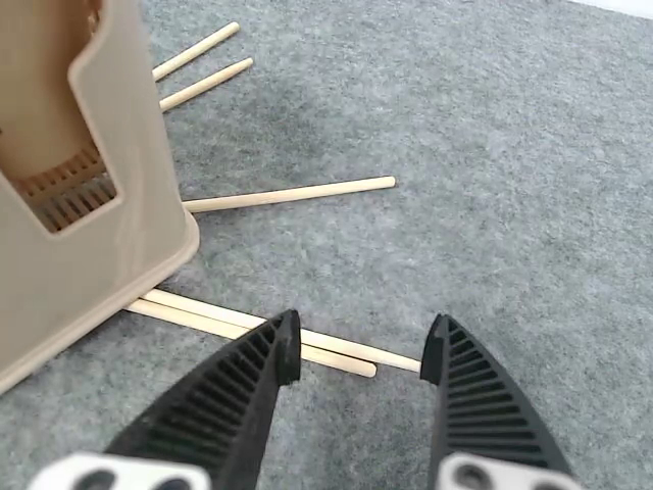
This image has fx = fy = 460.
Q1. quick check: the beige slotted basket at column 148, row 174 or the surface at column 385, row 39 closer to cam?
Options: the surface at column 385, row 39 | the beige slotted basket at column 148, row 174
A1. the beige slotted basket at column 148, row 174

